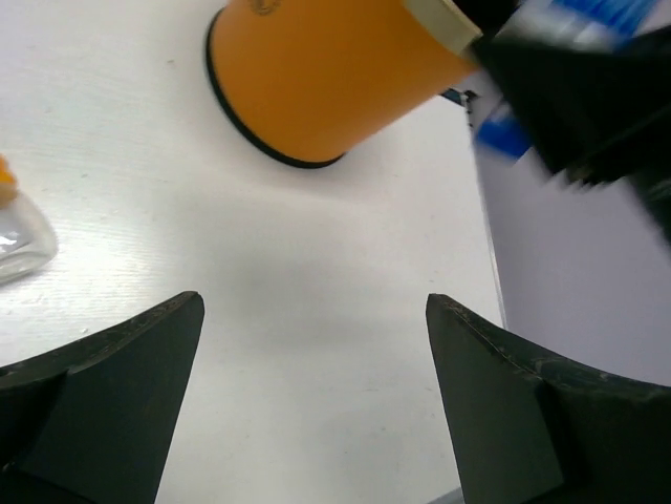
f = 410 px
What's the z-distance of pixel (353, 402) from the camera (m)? 0.501 m
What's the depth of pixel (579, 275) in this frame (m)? 0.721 m
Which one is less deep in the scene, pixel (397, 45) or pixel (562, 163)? pixel (562, 163)
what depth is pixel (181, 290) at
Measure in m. 0.400 m
